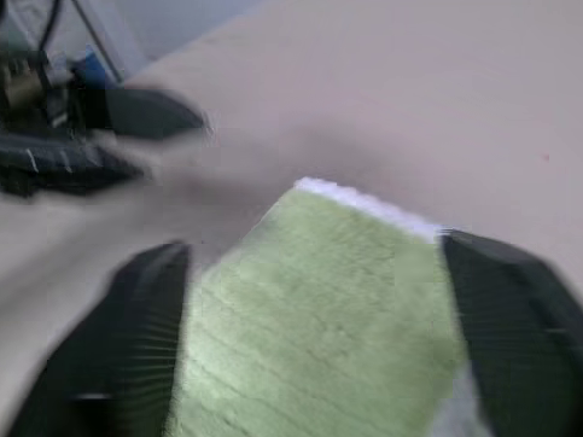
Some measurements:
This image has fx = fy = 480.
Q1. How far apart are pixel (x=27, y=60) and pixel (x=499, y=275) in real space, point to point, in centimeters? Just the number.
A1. 22.6

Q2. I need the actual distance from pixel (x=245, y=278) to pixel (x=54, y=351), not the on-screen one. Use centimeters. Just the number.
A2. 16.4

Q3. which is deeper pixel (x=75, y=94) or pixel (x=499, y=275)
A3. pixel (x=75, y=94)

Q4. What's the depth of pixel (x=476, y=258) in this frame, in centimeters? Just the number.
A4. 9.0

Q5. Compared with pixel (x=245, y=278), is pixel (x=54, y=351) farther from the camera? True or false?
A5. false

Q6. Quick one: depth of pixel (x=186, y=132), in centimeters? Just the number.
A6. 22.2

